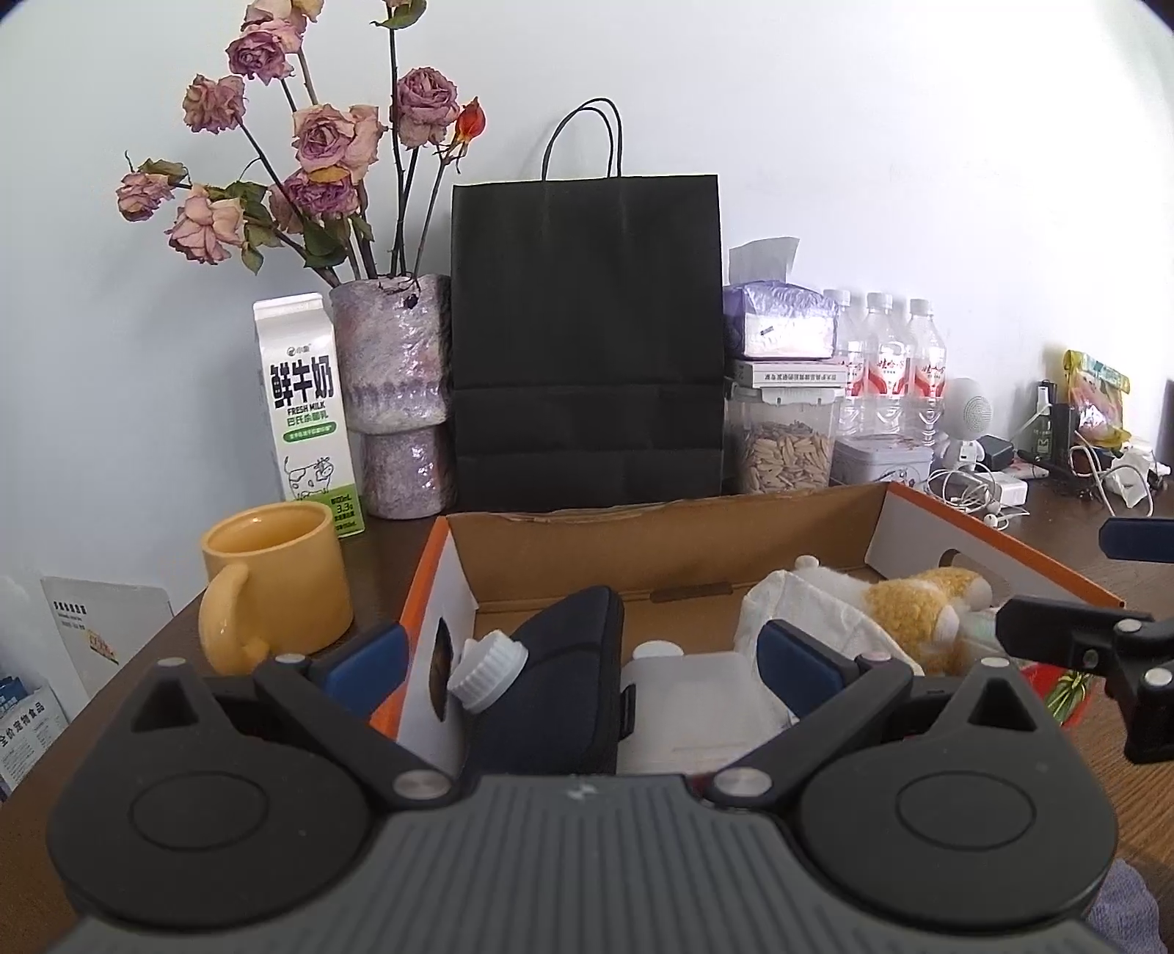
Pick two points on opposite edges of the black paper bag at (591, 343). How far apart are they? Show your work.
Actual span ≈ 25.4 cm
Edges: (452, 347), (724, 341)
Span in pixels = √((724 - 452)² + (347 - 341)²) = 272 px
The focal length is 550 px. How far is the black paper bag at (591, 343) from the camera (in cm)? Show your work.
Distance = focal length × actual span / span in pixels = 550 × 25.4 / 272 = 51.4 cm
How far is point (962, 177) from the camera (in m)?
0.528
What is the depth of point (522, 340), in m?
0.495
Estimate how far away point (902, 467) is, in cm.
50.7
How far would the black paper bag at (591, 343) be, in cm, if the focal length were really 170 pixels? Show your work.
Distance = focal length × actual span / span in pixels = 170 × 25.4 / 272 = 15.9 cm
